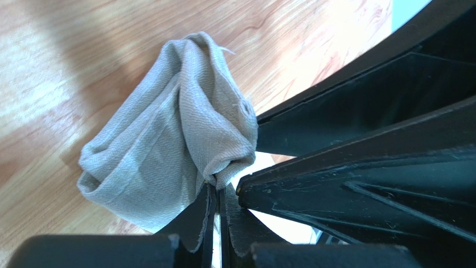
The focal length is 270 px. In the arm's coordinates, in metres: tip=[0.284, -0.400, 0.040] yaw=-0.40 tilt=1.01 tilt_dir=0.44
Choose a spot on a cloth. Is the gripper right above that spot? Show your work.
Cloth: at (175, 142)
Where the gripper would land: (218, 187)
Error right in the image ~ -0.025 m
Error up in the image ~ 0.026 m
Image right, in the arm's axes = (cos(yaw), sin(yaw)) = (cos(-0.40), sin(-0.40)) = (0.921, -0.389)
Image up, in the arm's axes = (-sin(yaw), cos(yaw)) = (0.389, 0.921)
Move = error right * image right + error up * image up = -0.025 * (0.921, -0.389) + 0.026 * (0.389, 0.921) = (-0.013, 0.034) m
New position = tip + move = (0.284, -0.400) + (-0.013, 0.034) = (0.271, -0.366) m
Length of the move = sqrt((-0.013)**2 + 0.034**2) = 0.036 m
Lined up (within 0.02 m)? 0.036 >= 0.02, so no
